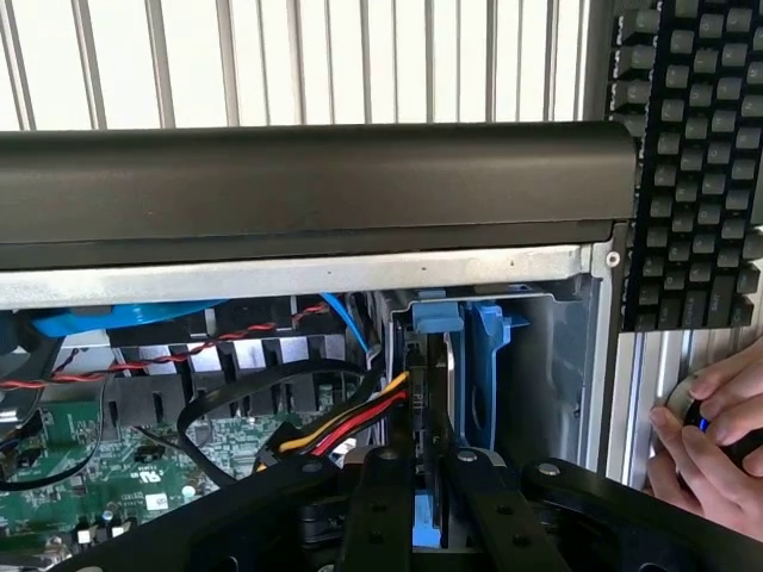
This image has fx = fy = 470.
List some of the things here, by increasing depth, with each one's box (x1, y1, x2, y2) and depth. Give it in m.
- blue plastic drive bracket: [411, 290, 464, 334]; 0.157 m
- blue plastic drive bracket: [460, 301, 528, 449]; 0.186 m
- black cable: [176, 359, 364, 487]; 0.217 m
- black computer keyboard: [609, 0, 763, 331]; 0.281 m
- black cable: [0, 377, 112, 492]; 0.281 m
- green circuit board: [0, 402, 315, 551]; 0.308 m

